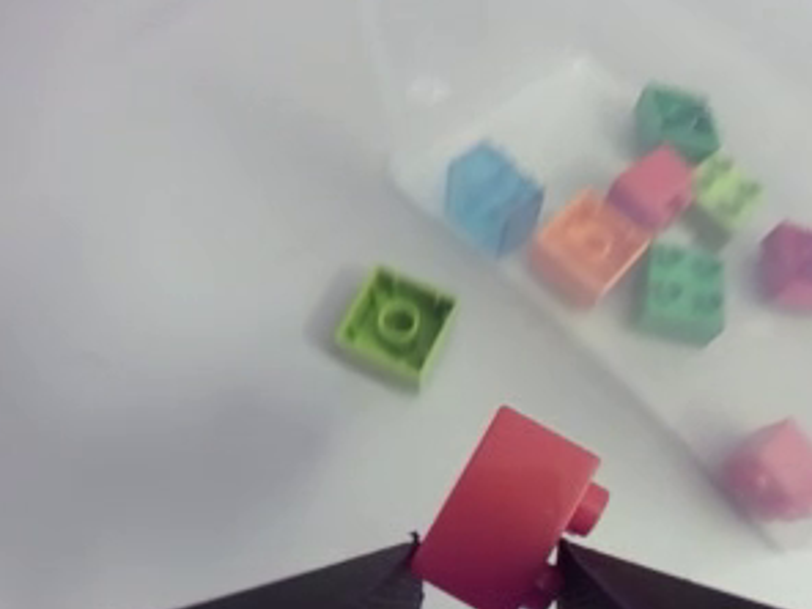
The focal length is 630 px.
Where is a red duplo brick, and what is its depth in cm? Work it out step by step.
Position in the image: (514, 506)
Edges: (467, 603), (562, 436)
Span in pixels = sqrt((562 - 467)^2 + (603 - 436)^2) = 192 px
Real span: about 3.2 cm
Depth = focal length * real span / span in pixels = 630 * 3.2 / 192 = 10.5 cm
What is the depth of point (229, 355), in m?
0.21
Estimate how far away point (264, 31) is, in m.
0.27
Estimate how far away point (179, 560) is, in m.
0.19
